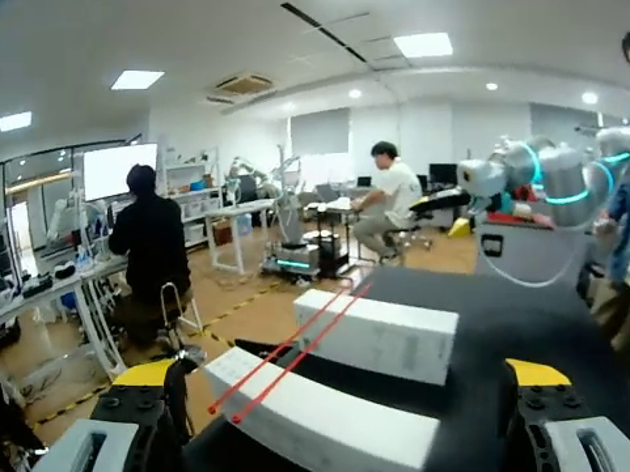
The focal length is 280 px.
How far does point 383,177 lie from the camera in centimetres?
232.2

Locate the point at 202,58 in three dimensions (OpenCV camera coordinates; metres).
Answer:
(-1.379, -2.084, 2.581)

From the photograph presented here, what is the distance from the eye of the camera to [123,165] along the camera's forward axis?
1.63m

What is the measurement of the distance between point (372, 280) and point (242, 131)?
5541 mm

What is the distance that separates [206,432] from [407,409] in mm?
304

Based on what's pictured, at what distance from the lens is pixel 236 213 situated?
310.1 centimetres

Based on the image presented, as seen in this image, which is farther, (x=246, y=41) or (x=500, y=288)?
(x=246, y=41)

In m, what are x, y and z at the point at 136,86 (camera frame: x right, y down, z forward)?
(-2.497, -2.038, 2.816)

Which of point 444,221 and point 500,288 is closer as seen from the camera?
point 500,288

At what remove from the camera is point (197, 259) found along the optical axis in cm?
396.1

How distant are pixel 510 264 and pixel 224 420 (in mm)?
1849

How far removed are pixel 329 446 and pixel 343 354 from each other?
9.98 inches

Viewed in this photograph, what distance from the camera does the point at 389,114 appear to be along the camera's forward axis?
5001 mm

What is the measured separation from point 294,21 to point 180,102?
2844 millimetres

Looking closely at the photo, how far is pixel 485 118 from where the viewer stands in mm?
3988

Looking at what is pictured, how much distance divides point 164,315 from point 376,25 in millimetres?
3024

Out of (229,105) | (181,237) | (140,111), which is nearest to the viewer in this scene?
(181,237)

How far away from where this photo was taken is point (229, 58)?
273.2 centimetres

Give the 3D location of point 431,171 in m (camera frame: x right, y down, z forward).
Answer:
(1.959, -1.113, 4.343)

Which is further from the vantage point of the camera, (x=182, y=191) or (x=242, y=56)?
(x=182, y=191)

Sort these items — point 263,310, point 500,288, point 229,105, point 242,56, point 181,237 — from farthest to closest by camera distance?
point 229,105
point 242,56
point 263,310
point 181,237
point 500,288

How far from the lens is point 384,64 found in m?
3.21

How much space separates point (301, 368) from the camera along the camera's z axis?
0.46 m
